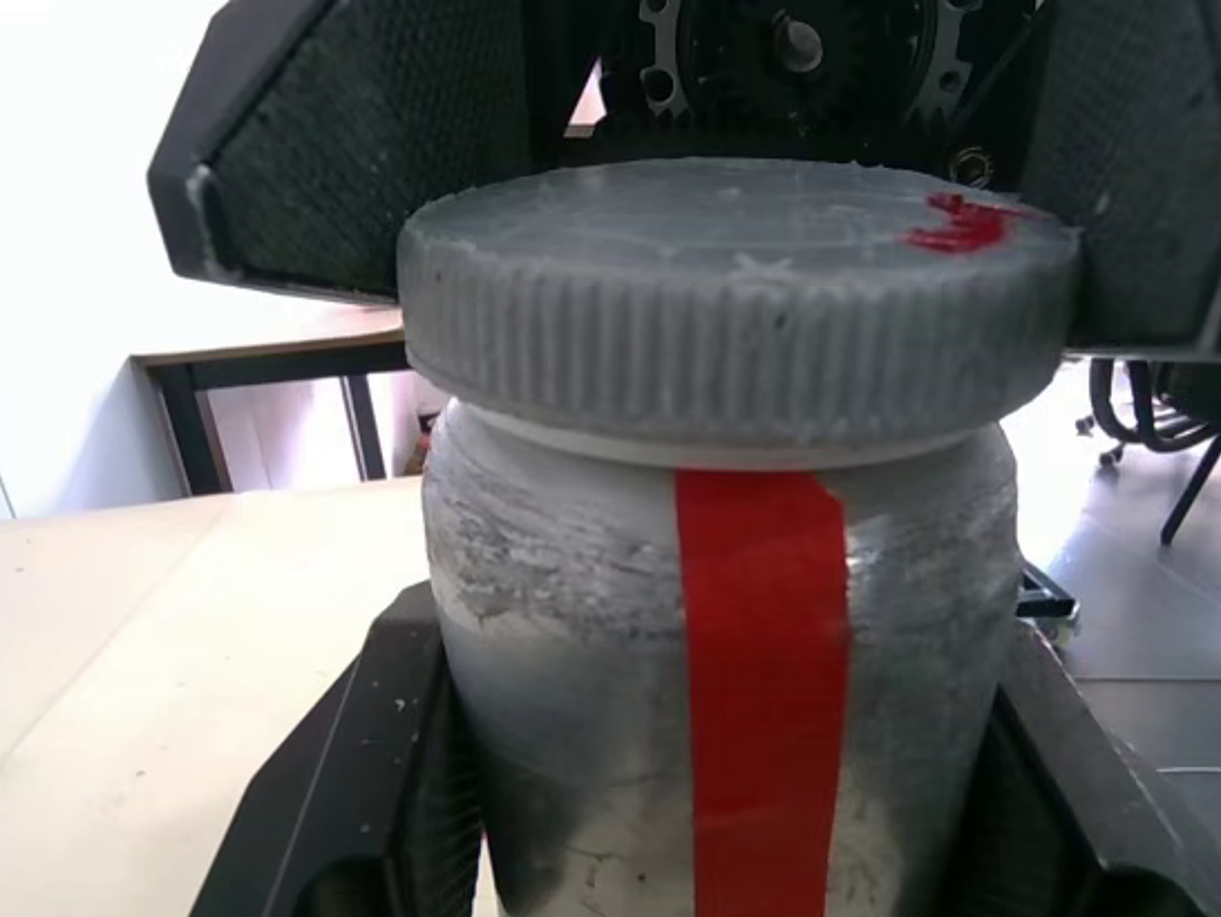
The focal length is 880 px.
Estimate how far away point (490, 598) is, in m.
0.062
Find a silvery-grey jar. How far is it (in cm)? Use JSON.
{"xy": [573, 783], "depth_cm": 6.4}
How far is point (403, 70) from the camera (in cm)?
6.2
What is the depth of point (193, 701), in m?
0.386
